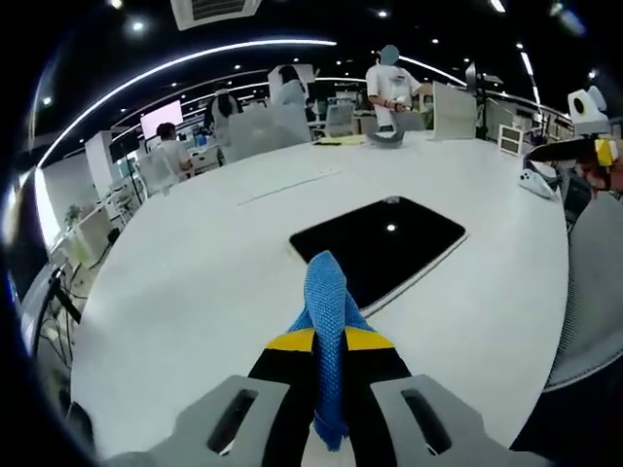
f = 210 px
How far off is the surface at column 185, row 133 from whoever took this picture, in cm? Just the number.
440.8
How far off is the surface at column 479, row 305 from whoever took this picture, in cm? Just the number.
16.3
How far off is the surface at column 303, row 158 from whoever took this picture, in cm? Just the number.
73.0
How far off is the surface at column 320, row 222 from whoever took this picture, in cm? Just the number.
33.0
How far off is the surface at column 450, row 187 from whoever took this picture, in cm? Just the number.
40.4
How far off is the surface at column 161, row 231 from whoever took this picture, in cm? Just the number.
39.6
